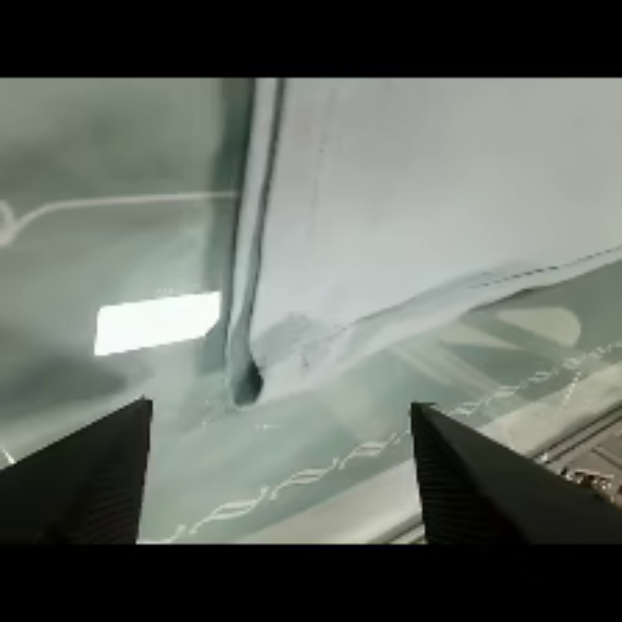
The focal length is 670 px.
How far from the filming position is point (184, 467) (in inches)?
7.96

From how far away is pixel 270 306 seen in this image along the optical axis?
190 mm

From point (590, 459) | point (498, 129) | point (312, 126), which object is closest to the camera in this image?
point (312, 126)

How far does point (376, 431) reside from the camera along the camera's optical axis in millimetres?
270

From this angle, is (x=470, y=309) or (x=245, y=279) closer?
(x=245, y=279)

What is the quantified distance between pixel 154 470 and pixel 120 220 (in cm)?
8.0

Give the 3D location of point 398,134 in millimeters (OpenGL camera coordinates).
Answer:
(31, 53, -190)

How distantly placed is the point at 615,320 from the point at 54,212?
13.71 inches

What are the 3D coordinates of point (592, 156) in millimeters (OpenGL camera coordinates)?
(126, 69, -277)

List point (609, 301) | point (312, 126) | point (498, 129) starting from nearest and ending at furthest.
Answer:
point (312, 126) → point (498, 129) → point (609, 301)

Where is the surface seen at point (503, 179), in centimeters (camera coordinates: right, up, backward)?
(7.7, 5.1, -23.9)

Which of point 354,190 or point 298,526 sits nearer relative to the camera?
point 354,190

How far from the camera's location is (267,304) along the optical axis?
18.8 centimetres

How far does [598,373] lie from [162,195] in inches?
13.79

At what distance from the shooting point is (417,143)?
197 mm

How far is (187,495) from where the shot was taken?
210 mm

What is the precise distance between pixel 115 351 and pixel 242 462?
0.075m

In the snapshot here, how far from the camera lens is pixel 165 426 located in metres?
0.188

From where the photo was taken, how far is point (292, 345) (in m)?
0.204

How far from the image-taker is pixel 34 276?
0.142 m

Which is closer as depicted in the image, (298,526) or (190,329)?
(190,329)

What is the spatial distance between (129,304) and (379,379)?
0.119 meters

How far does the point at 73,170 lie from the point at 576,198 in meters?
0.223
